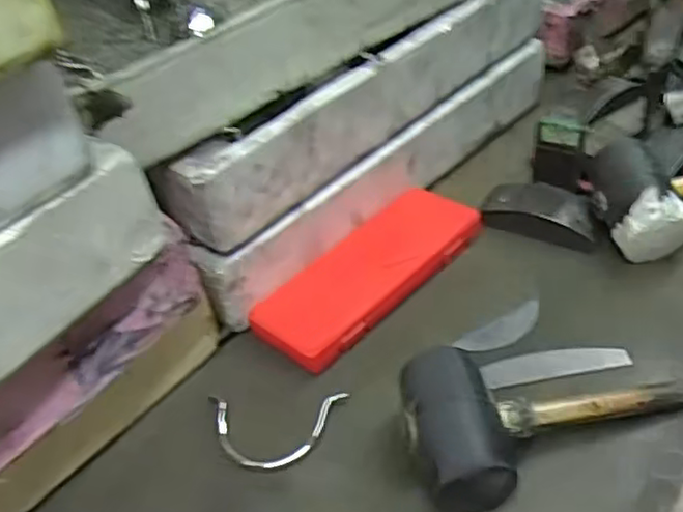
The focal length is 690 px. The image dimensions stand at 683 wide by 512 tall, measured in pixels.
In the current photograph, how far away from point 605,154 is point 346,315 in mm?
315

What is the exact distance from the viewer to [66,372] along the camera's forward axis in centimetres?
51.2

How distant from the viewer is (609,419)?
1.784 ft

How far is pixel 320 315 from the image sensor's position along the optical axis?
2.170 feet

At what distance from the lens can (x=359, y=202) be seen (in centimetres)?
74.7

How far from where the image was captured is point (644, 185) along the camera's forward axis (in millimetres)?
668

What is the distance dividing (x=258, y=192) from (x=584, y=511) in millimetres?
377

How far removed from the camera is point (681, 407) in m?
0.550

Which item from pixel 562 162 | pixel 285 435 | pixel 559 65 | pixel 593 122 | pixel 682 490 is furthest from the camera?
pixel 559 65

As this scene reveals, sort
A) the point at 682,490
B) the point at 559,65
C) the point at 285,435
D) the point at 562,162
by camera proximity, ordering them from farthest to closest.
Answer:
the point at 559,65, the point at 562,162, the point at 285,435, the point at 682,490

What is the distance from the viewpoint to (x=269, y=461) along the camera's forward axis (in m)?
0.570

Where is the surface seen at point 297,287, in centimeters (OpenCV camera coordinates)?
(-4.4, 3.2, 70.1)

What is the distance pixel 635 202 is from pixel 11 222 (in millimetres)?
538

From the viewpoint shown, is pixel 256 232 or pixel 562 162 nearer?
pixel 256 232

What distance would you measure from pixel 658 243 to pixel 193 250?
0.447 m

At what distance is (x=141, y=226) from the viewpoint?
0.504 m

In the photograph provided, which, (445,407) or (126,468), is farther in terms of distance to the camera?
(126,468)

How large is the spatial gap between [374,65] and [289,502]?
16.40 inches

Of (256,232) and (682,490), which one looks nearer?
(682,490)

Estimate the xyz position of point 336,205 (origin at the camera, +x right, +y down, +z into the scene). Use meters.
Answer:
(-0.005, -0.052, 0.720)

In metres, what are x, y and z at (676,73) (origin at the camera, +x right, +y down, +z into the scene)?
(0.421, -0.230, 0.863)

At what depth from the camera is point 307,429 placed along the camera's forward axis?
0.590 meters

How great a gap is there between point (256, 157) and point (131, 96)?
0.385 ft
